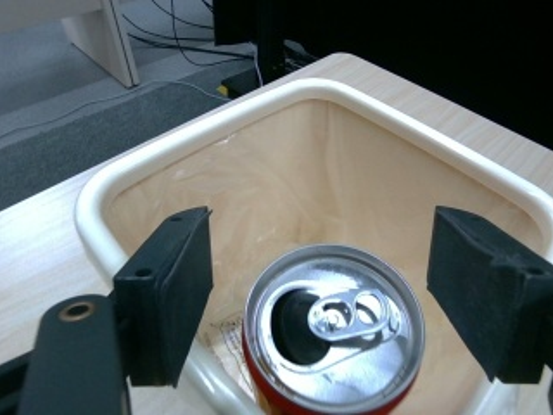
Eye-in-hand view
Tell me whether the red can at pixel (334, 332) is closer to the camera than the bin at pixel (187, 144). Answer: Yes
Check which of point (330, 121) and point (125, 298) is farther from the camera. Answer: point (330, 121)
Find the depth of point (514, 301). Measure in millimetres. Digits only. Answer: 66
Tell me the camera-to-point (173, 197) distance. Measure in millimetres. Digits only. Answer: 185
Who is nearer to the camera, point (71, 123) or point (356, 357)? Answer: point (356, 357)
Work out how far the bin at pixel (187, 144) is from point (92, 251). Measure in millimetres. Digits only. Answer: 65
